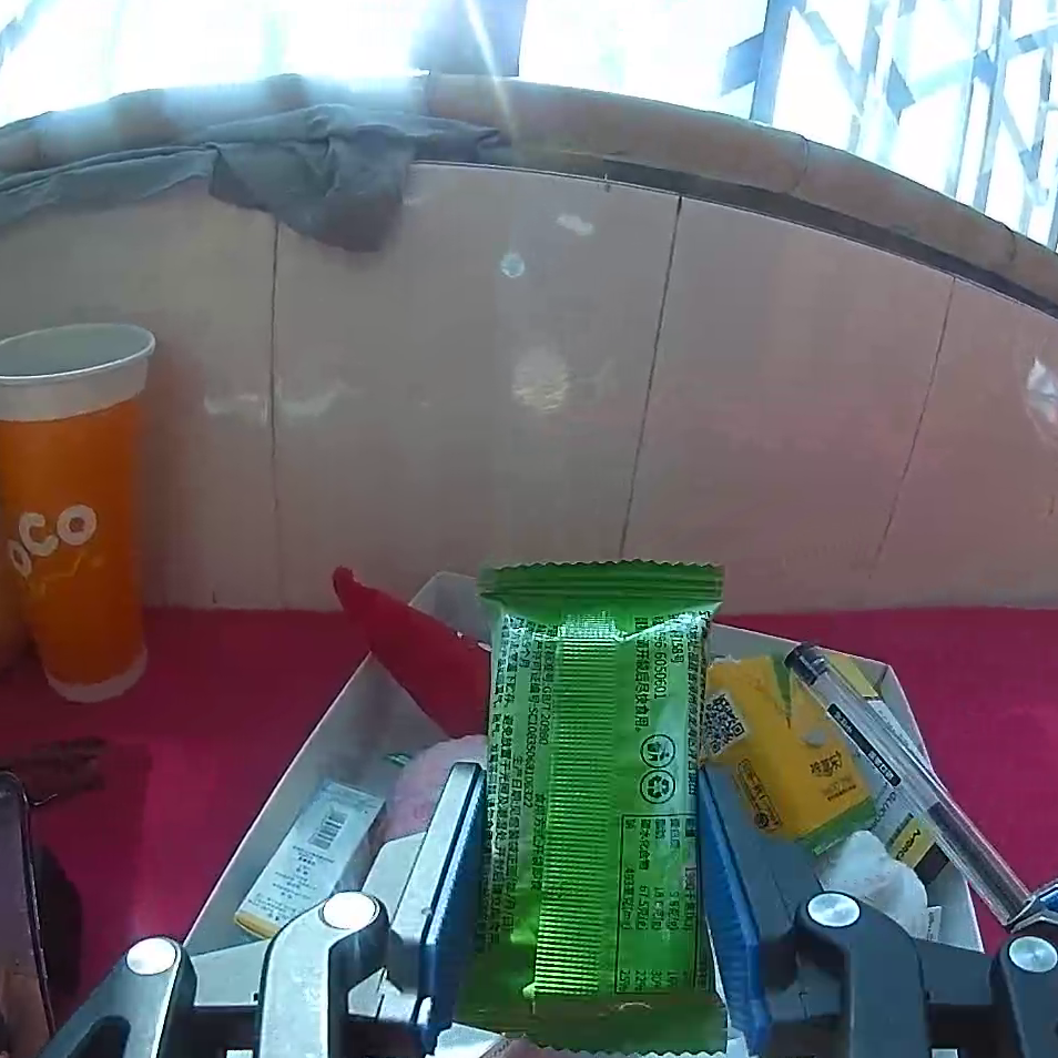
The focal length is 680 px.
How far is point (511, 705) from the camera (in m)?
0.12
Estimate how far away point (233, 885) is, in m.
0.18
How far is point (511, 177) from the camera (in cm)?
27.8
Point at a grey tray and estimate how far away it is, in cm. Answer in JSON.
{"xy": [290, 795], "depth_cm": 21.5}
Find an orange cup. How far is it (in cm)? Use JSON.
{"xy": [68, 507], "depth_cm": 21.4}
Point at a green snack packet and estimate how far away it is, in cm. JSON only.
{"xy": [600, 806], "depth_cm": 11.0}
